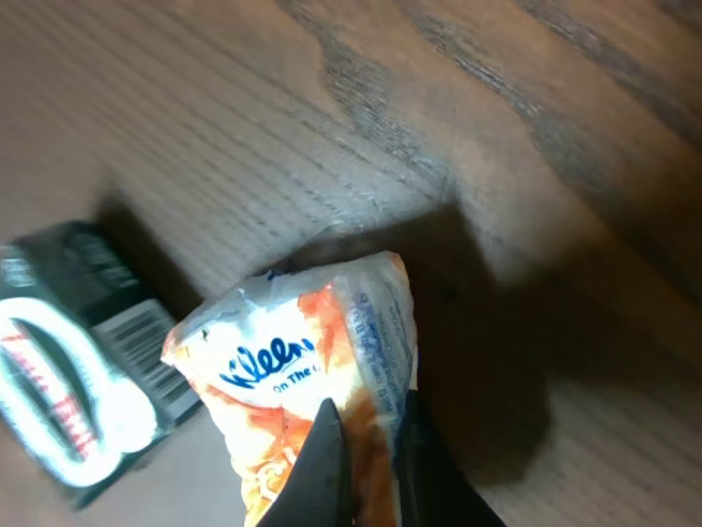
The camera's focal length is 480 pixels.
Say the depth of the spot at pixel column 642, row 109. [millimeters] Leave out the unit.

77

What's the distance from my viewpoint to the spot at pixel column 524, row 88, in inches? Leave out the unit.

3.3

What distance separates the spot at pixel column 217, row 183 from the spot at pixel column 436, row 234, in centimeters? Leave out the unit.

5.5

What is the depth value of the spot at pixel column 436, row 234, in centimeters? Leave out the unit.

9.8

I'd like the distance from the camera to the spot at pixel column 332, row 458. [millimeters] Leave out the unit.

69

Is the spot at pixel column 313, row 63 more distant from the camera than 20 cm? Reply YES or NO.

NO

